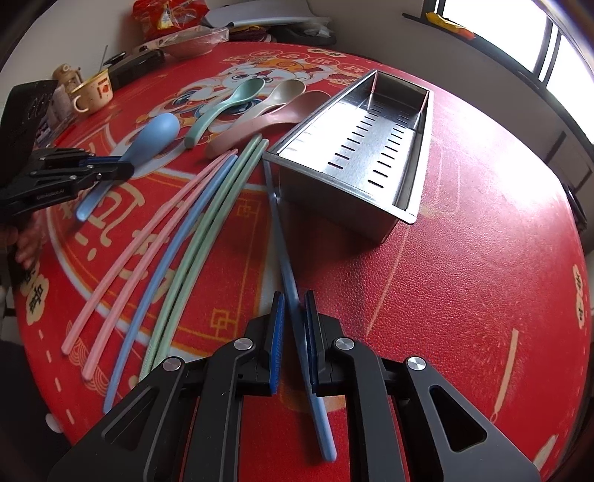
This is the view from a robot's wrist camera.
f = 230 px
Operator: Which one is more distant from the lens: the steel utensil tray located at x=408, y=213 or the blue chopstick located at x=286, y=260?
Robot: The blue chopstick.
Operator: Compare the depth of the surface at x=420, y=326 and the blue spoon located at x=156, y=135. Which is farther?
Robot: The blue spoon located at x=156, y=135.
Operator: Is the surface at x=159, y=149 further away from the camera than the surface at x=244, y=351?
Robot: Yes.
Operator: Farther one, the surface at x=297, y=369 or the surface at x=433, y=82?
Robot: The surface at x=433, y=82.
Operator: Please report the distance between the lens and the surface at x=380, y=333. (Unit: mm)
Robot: 120 millimetres.
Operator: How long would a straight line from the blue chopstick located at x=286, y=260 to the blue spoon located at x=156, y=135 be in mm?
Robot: 178 millimetres.
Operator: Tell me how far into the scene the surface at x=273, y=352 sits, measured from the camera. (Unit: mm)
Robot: 74 millimetres.
